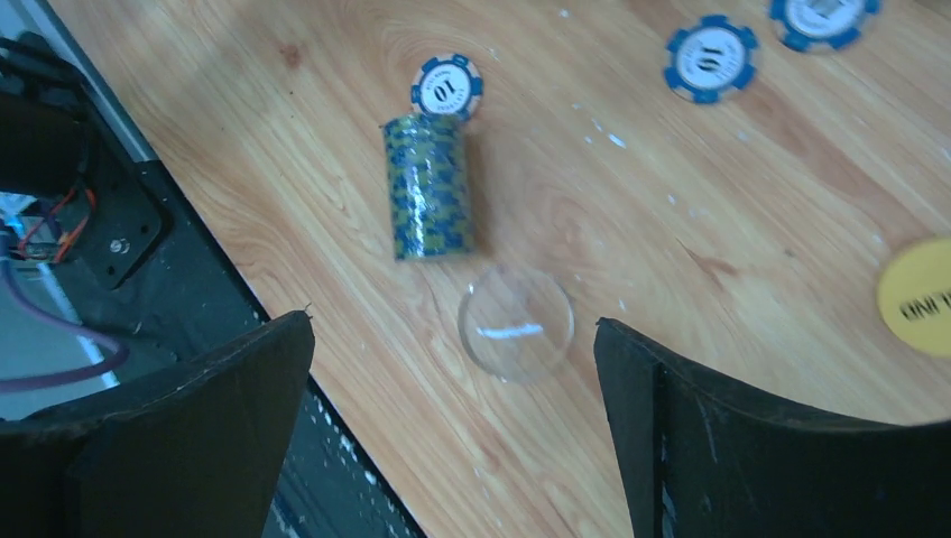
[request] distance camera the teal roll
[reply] 22.1 cm
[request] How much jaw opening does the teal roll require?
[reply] 3.6 cm
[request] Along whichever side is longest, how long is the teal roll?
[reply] 6.6 cm
